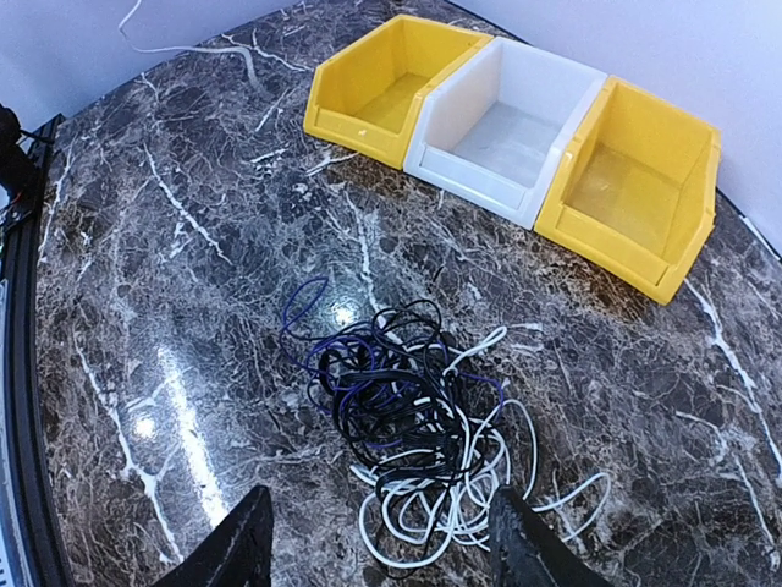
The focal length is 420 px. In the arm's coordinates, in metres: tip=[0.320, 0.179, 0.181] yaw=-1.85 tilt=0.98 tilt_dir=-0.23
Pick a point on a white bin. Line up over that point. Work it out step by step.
White bin: pixel (495, 127)
Going straight down, the gripper lands at: (403, 512)
Error right in the image ≈ 0.106 m
Error up in the image ≈ 0.346 m
Image right, in the arm's axes = (cos(yaw), sin(yaw)) = (cos(-1.85), sin(-1.85)) = (-0.276, -0.961)
Image up, in the arm's axes = (-sin(yaw), cos(yaw)) = (0.961, -0.276)
Move = error right · image right + error up · image up = 0.106 · (-0.276, -0.961) + 0.346 · (0.961, -0.276) = (0.303, -0.197) m
New position = tip + move = (0.320, 0.179) + (0.303, -0.197) = (0.623, -0.018) m
Length of the move = √(0.303² + (-0.197)²) = 0.361 m
Lined up before the move (within 0.02 m)? 0.361 ≥ 0.02, so no
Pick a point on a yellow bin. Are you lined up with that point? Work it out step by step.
Yellow bin: pixel (628, 204)
Going straight down, the gripper lands at: (403, 512)
Error right in the image ≈ 0.217 m
Error up in the image ≈ 0.237 m
Image right, in the arm's axes = (cos(yaw), sin(yaw)) = (cos(-1.85), sin(-1.85)) = (-0.276, -0.961)
Image up, in the arm's axes = (-sin(yaw), cos(yaw)) = (0.961, -0.276)
Move = error right · image right + error up · image up = 0.217 · (-0.276, -0.961) + 0.237 · (0.961, -0.276) = (0.168, -0.274) m
New position = tip + move = (0.320, 0.179) + (0.168, -0.274) = (0.488, -0.095) m
Length of the move = √(0.168² + (-0.274)²) = 0.321 m
Lined up (within 0.02 m)? 0.321 ≥ 0.02, so no
